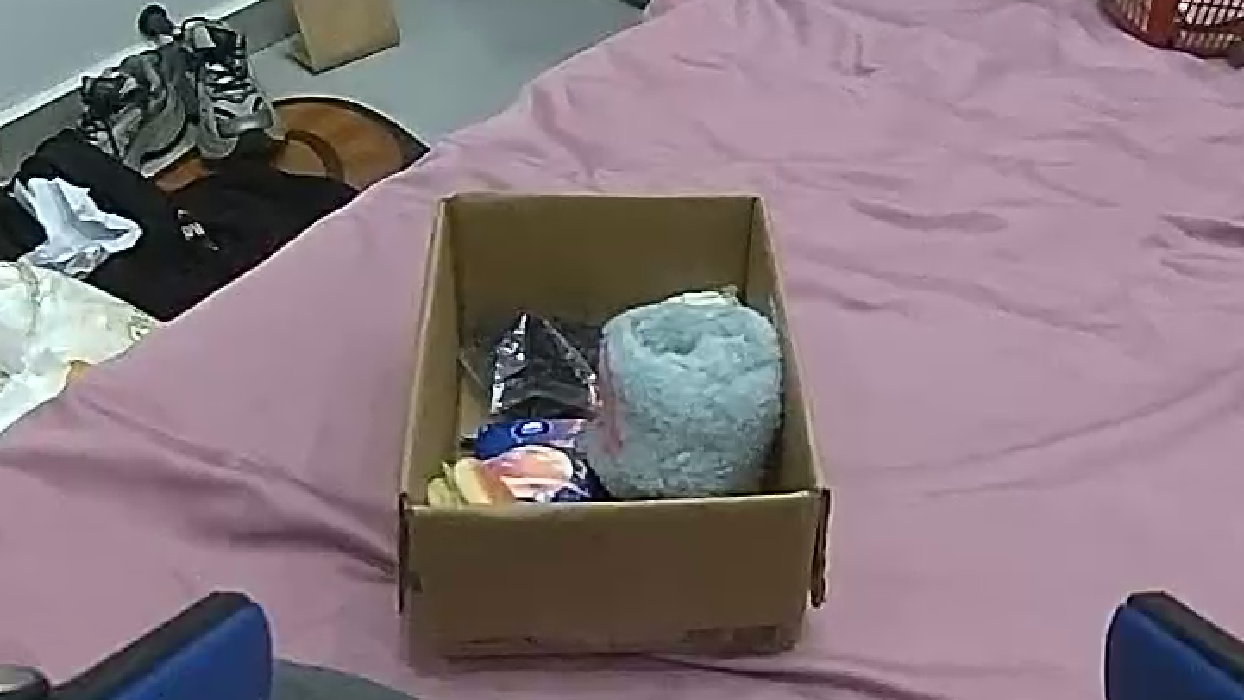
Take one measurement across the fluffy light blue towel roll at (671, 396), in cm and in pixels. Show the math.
Physical size ≈ 7.3 cm
Endpoints: (599, 396), (782, 396)
Size in pixels = 782 − 599 = 183 px
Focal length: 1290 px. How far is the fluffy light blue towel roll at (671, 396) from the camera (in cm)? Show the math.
Depth = focal length × physical size ÷ size in pixels = 1290 × 7.3 ÷ 183 = 51.5 cm
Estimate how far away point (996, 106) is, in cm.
85.7
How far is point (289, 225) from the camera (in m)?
1.32
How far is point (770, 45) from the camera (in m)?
0.88
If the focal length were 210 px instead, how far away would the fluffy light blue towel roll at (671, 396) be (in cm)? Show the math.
Depth = focal length × physical size ÷ size in pixels = 210 × 7.3 ÷ 183 = 8.4 cm
